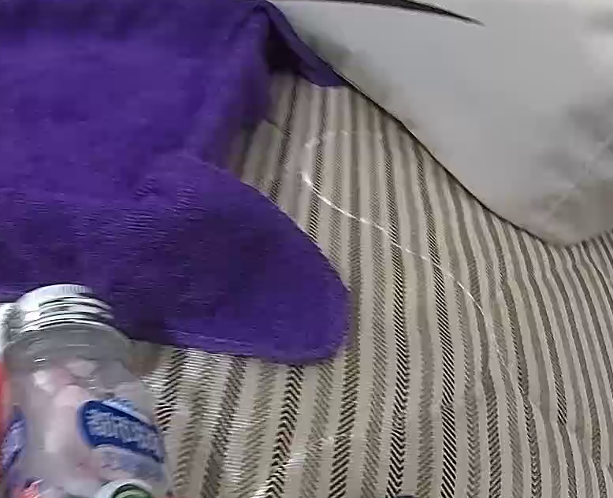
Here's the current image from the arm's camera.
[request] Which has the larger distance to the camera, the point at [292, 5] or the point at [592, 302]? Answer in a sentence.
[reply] Measured from the camera, the farther of the point at [292, 5] and the point at [592, 302] is the point at [292, 5].
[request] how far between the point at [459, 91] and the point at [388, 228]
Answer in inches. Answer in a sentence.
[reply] From the point at [459, 91] to the point at [388, 228] it is 2.7 inches.
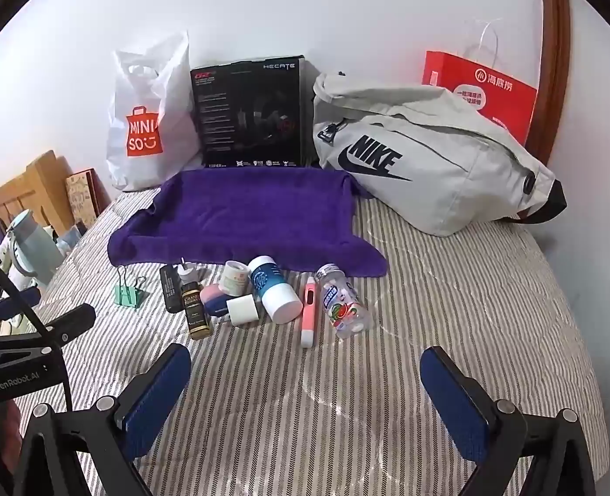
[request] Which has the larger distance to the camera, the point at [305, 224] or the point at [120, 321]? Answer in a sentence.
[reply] Measured from the camera, the farther of the point at [305, 224] and the point at [120, 321] is the point at [305, 224].
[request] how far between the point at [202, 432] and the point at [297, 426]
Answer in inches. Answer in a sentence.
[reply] From the point at [202, 432] to the point at [297, 426] it is 3.4 inches.
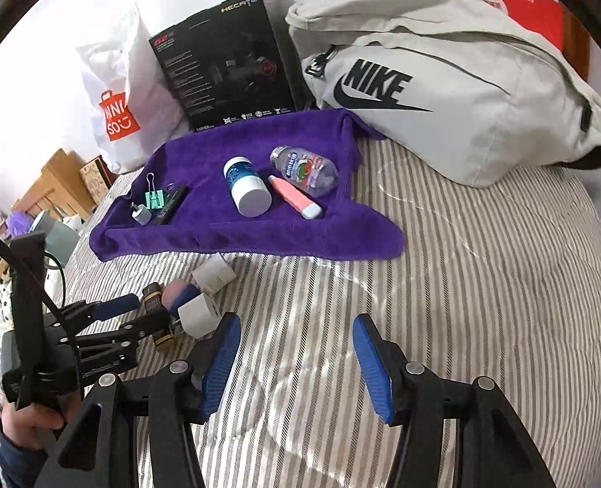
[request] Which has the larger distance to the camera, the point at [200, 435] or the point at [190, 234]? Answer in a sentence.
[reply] Measured from the camera, the farther of the point at [200, 435] and the point at [190, 234] is the point at [190, 234].
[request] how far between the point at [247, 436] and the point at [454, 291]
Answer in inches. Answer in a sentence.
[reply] From the point at [247, 436] to the point at [454, 291] it is 7.6 inches.
